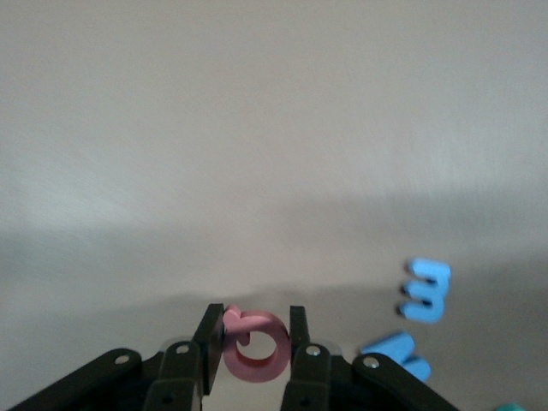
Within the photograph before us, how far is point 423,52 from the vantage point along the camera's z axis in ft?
0.687

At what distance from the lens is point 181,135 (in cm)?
20.5

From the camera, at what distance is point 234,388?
20.8 centimetres

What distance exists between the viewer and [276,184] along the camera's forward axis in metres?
0.207

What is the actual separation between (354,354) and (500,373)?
97 millimetres

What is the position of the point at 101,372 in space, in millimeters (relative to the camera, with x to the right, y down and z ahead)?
(-54, 51, 102)

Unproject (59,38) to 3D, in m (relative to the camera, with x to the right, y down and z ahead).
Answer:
(-0.134, -0.105, 0.202)

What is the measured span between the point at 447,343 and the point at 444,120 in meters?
0.144

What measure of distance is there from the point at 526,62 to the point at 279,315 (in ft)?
0.740

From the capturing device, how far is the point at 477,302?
0.698 feet

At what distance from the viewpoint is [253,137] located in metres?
0.207

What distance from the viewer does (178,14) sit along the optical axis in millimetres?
205

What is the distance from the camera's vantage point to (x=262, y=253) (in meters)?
0.208

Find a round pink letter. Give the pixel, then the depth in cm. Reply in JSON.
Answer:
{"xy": [257, 360], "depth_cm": 15.6}

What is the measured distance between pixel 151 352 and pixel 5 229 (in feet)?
0.384
